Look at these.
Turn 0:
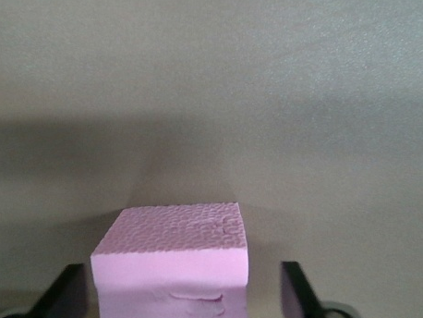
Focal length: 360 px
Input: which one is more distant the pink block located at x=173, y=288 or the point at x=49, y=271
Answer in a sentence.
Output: When the pink block located at x=173, y=288 and the point at x=49, y=271 are compared by camera distance, the farther is the point at x=49, y=271.
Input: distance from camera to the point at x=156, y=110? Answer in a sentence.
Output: The distance between the lens and the point at x=156, y=110 is 18.0 centimetres.
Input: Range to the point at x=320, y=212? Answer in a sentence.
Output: The depth of the point at x=320, y=212 is 18.9 centimetres.
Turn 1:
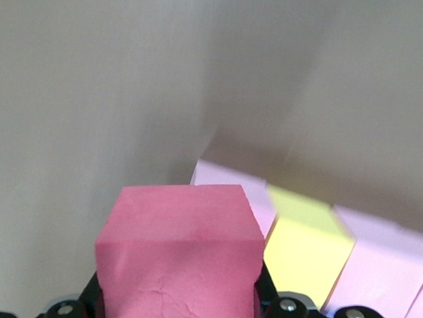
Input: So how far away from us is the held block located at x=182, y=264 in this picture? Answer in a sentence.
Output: From the viewpoint of this photo, the held block located at x=182, y=264 is 12.4 centimetres away.
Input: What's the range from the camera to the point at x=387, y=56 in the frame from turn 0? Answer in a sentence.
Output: The camera is separated from the point at x=387, y=56 in the frame from turn 0 by 17.5 centimetres.
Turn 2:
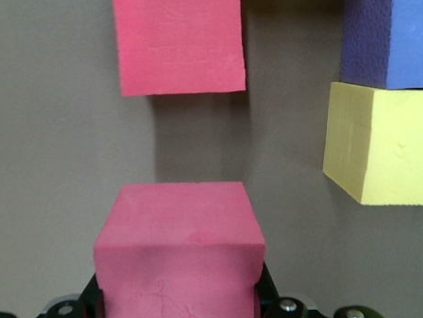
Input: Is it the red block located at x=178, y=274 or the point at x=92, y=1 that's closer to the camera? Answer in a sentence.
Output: Between the point at x=92, y=1 and the red block located at x=178, y=274, the nearer to the camera turns out to be the red block located at x=178, y=274.
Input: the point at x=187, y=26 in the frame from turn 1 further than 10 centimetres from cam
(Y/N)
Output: Y
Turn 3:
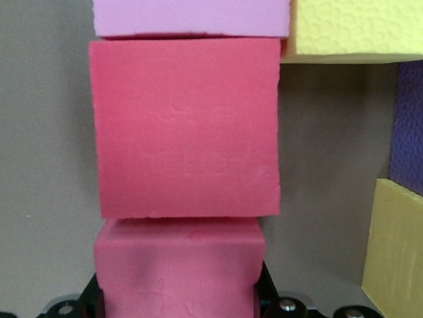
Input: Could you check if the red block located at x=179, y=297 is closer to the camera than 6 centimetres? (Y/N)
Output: N
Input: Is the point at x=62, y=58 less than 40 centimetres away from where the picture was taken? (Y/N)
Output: Y
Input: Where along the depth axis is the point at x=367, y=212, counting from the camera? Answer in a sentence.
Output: From where the picture was taken, the point at x=367, y=212 is about 19.1 centimetres away.
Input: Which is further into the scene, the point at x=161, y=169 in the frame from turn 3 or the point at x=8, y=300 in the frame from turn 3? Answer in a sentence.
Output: Of the pair the point at x=161, y=169 in the frame from turn 3 and the point at x=8, y=300 in the frame from turn 3, the one farther out is the point at x=8, y=300 in the frame from turn 3.
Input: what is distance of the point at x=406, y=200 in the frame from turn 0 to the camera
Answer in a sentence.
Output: The picture puts the point at x=406, y=200 in the frame from turn 0 at a depth of 18.8 centimetres.
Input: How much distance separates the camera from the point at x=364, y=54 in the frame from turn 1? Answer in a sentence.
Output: The depth of the point at x=364, y=54 in the frame from turn 1 is 27.9 centimetres.
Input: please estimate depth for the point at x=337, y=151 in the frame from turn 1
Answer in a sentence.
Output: The point at x=337, y=151 in the frame from turn 1 sits 30.5 centimetres from the camera.
